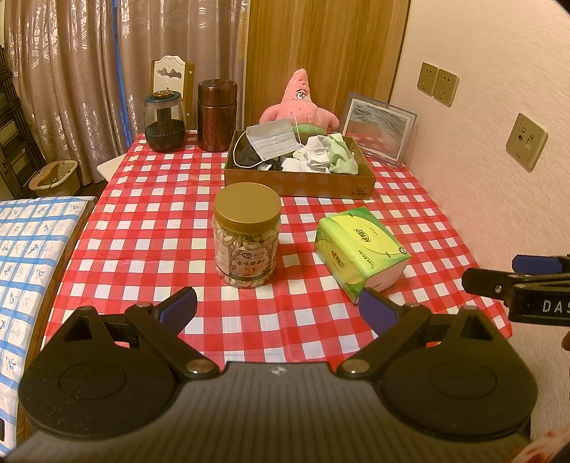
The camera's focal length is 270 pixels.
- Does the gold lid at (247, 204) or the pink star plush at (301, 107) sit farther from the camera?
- The pink star plush.
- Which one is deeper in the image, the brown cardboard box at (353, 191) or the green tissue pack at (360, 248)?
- The brown cardboard box.
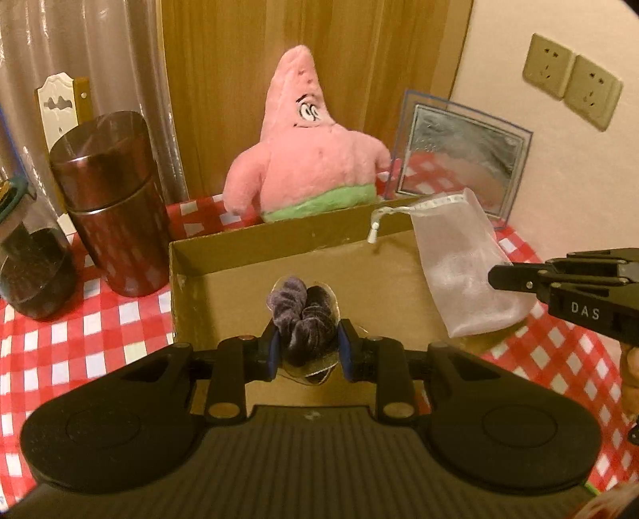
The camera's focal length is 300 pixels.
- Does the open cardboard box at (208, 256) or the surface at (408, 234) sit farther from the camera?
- The surface at (408, 234).
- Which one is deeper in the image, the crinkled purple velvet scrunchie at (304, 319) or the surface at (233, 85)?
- The surface at (233, 85).
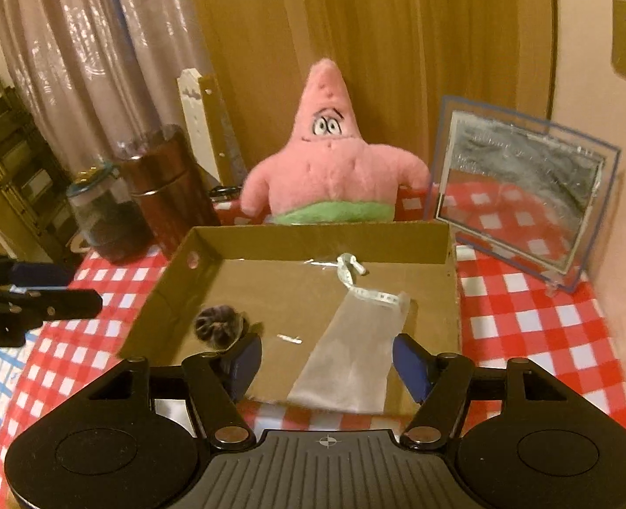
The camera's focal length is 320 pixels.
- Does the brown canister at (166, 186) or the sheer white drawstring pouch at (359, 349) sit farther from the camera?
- The brown canister.
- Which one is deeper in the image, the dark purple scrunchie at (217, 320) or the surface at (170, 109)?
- The surface at (170, 109).
